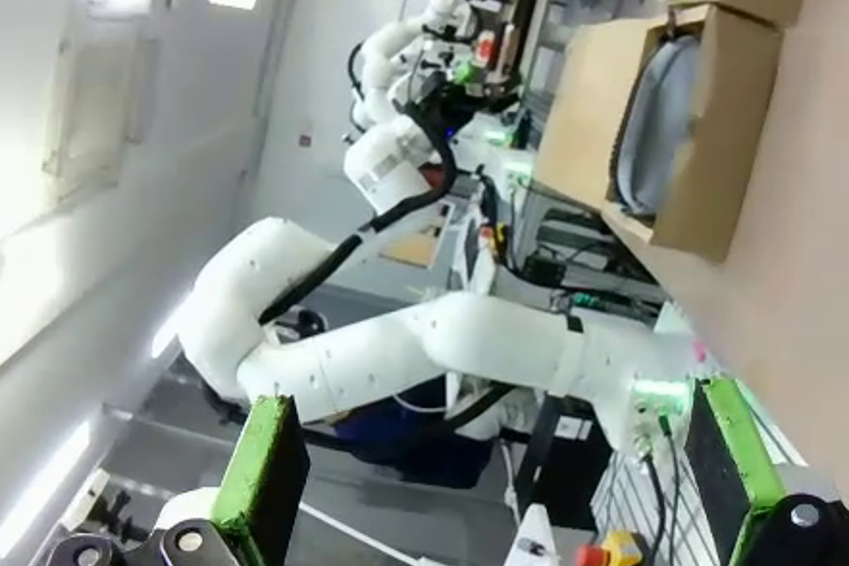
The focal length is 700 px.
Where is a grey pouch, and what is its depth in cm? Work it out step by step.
Location: (659, 112)
Edge pixels: (629, 211), (686, 35)
Apparent size = √((686 − 629)² + (211 − 35)²) = 185 px
Physical size ≈ 20.0 cm
Distance from the camera = focal length × physical size / apparent size = 700 × 20.0 / 185 = 75.7 cm
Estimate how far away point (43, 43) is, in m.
2.27
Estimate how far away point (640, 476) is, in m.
1.03
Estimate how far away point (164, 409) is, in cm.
387.8
